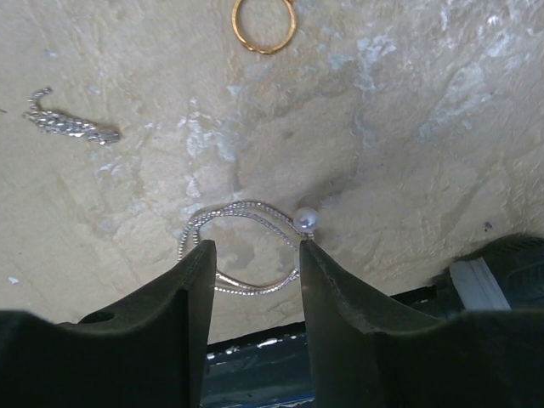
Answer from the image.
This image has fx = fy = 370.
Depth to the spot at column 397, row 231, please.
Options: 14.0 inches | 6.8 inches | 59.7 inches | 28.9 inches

6.8 inches

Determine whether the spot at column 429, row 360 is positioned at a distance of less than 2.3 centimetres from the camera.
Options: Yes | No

No

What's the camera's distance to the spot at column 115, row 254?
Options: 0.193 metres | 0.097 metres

0.193 metres

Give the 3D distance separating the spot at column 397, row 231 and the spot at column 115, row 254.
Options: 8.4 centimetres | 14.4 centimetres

14.4 centimetres

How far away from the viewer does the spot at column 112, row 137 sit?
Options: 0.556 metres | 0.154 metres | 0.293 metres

0.154 metres

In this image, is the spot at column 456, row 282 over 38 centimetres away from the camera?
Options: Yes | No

No

